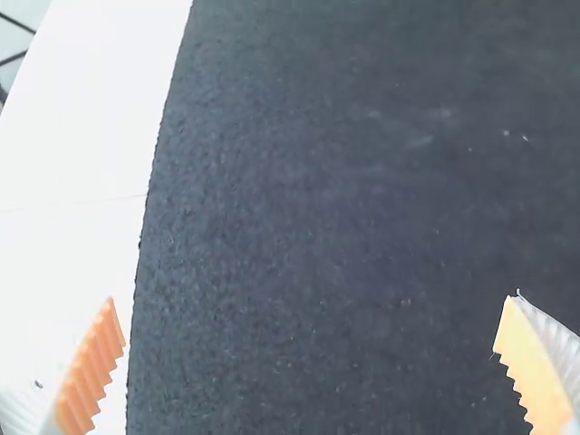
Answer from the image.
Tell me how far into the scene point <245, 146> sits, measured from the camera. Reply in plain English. Roughly 39.2 centimeters.
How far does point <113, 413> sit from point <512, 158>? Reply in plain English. Somewhere around 36.1 centimeters.
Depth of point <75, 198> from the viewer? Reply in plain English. 41.8 centimeters.
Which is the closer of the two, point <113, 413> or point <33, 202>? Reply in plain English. That's point <113, 413>.
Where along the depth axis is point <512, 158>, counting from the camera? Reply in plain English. It's about 35.5 centimeters away.
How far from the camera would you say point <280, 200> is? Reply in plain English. About 36.8 centimeters from the camera.
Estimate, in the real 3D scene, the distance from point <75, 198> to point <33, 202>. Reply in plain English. It's about 5.9 centimeters.
